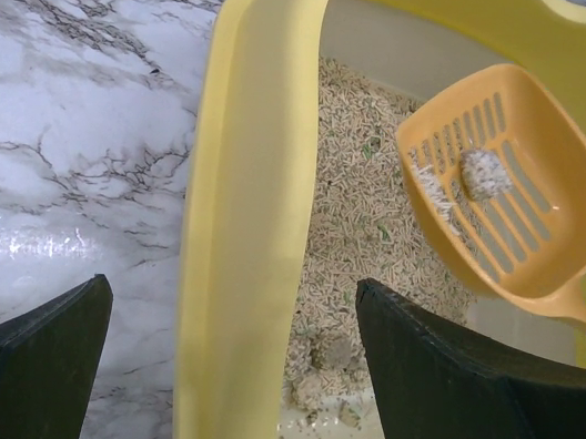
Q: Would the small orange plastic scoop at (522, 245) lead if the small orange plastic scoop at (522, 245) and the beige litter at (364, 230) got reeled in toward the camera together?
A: yes
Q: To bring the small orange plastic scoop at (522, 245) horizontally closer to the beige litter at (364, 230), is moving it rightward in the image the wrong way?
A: yes
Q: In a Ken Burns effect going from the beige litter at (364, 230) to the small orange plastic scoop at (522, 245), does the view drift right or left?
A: right
